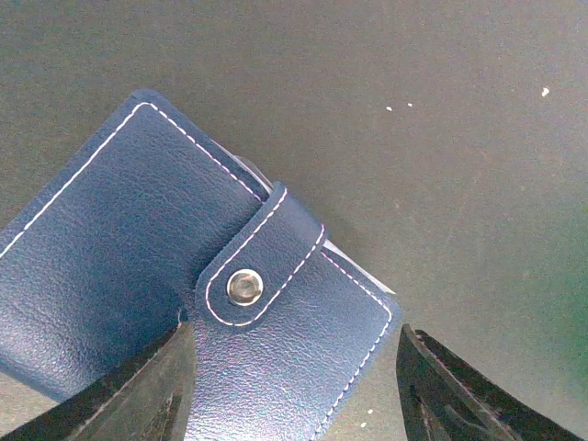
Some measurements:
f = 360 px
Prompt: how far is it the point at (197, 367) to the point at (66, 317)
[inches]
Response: Straight-line distance, the point at (197, 367) to the point at (66, 317): 1.3 in.

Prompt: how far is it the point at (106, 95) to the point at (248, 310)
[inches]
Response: Straight-line distance, the point at (106, 95) to the point at (248, 310): 3.0 in.

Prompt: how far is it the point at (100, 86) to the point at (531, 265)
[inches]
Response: Straight-line distance, the point at (100, 86) to the point at (531, 265): 8.0 in.

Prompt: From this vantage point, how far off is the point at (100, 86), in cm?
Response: From where the picture was taken, the point at (100, 86) is about 10.6 cm away.

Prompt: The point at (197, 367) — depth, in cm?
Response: Relative to the camera, the point at (197, 367) sits at a depth of 9.4 cm.

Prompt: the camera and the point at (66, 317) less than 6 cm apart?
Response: No

